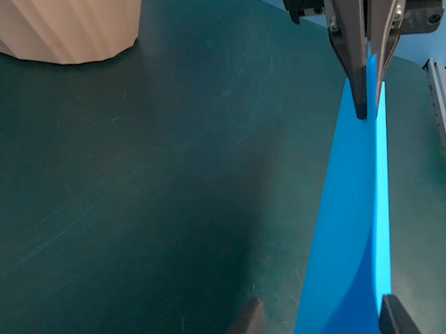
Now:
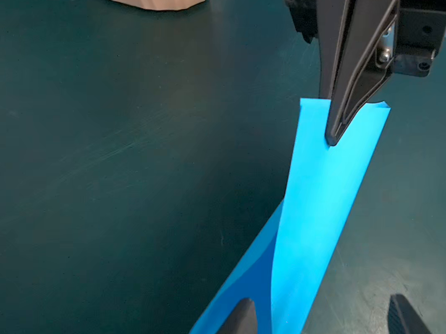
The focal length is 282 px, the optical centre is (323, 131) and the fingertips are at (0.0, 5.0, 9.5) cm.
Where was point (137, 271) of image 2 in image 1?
out of view
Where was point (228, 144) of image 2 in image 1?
[179, 208]
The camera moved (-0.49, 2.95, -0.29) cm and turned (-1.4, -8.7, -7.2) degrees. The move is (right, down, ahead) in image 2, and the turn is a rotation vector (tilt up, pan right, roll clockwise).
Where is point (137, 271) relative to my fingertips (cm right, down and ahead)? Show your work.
Match in image 1: out of view, so can't triangulate
Depth by eye ≈ 18.0 cm
Right of the camera ≈ -11.9 cm
Down from the camera ≈ 8.3 cm
From the fingertips = (right, down, depth) - fingertips = (-11.9, 8.3, 18.0) - (0.0, 5.0, 9.5) = (-11.9, 3.3, 8.5) cm
Between the fingers? no
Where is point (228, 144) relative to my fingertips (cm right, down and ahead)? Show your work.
Match in image 1: (179, 208)
Lens distortion: small, but non-square pixels can throw off triangulation
Depth by eye ≈ 25.5 cm
Right of the camera = (x - centre x) · depth / focal length = (228 - 323) · 25.5 / 282 = -8.6 cm
Down from the camera = (y - centre y) · depth / focal length = (144 - 131) · 25.5 / 282 = 1.2 cm
From the fingertips = (right, down, depth) - fingertips = (-8.6, 1.2, 25.5) - (0.0, 5.0, 9.5) = (-8.6, -3.8, 16.0) cm
Between the fingers? no
